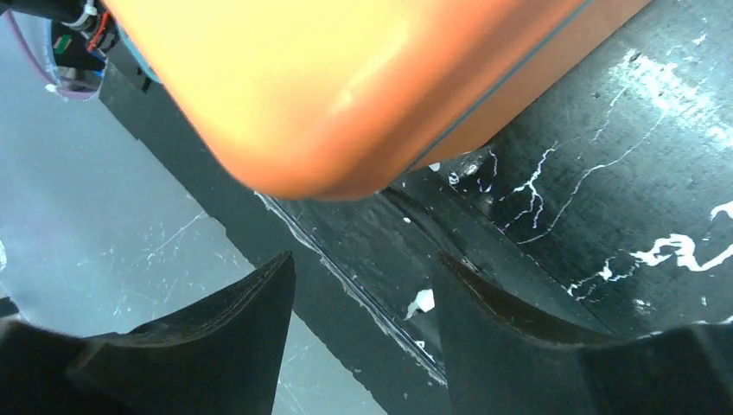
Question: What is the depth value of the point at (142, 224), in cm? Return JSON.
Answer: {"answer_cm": 35.1}

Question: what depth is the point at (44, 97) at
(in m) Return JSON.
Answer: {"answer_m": 0.390}

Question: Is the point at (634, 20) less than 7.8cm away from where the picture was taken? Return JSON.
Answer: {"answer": false}

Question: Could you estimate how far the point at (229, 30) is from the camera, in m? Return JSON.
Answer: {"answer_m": 0.066}

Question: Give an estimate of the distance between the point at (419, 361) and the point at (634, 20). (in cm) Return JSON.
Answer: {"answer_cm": 21.5}

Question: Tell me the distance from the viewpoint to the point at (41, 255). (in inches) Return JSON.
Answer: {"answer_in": 18.0}

